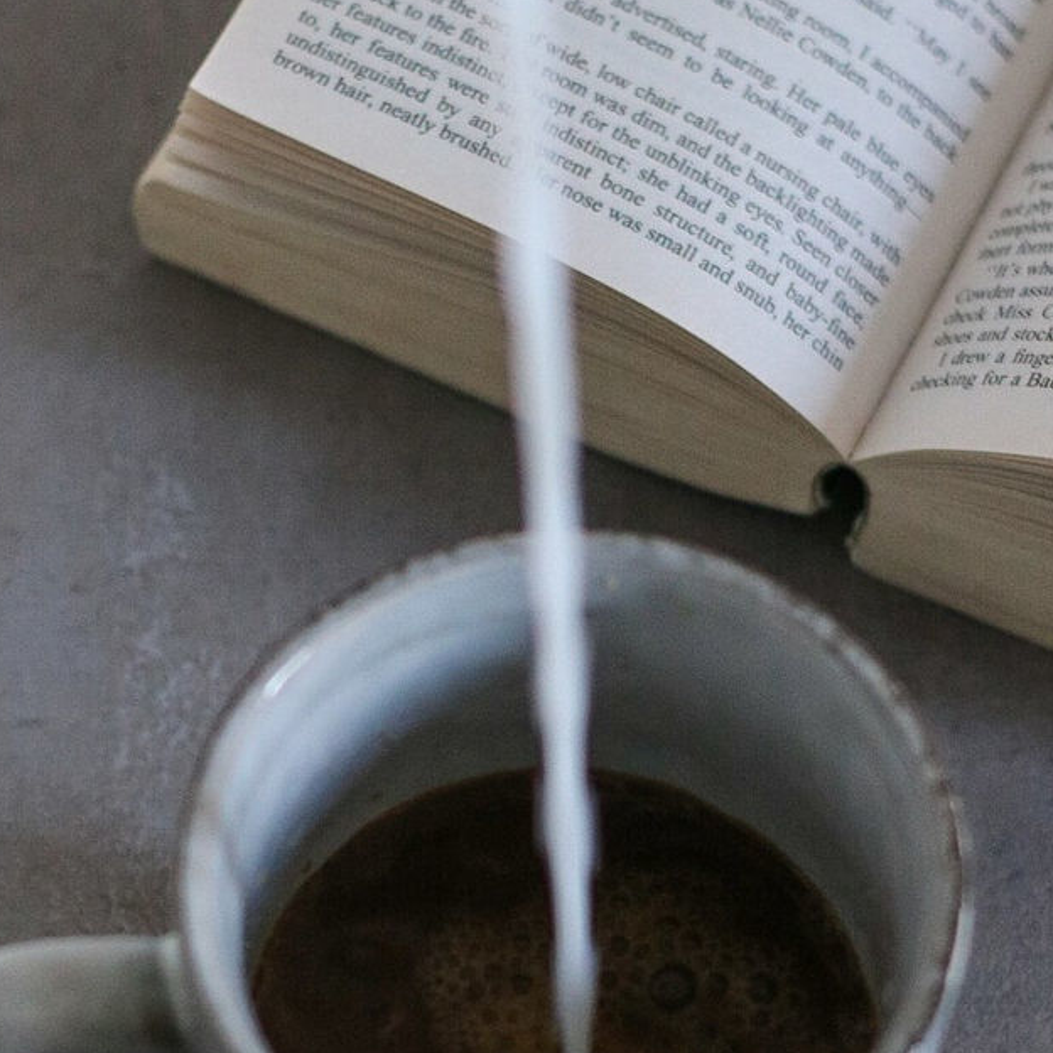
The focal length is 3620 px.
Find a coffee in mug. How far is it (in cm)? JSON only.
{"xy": [481, 1011], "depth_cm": 44.4}
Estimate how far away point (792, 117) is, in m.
0.535
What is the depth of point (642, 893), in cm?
45.6
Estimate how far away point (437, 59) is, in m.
0.538
